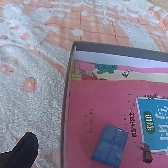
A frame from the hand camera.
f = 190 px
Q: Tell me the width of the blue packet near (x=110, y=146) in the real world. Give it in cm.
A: The physical width of the blue packet near (x=110, y=146) comes out to 2.9 centimetres.
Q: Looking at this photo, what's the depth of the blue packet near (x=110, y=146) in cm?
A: The blue packet near (x=110, y=146) lies at roughly 18.8 centimetres from the camera.
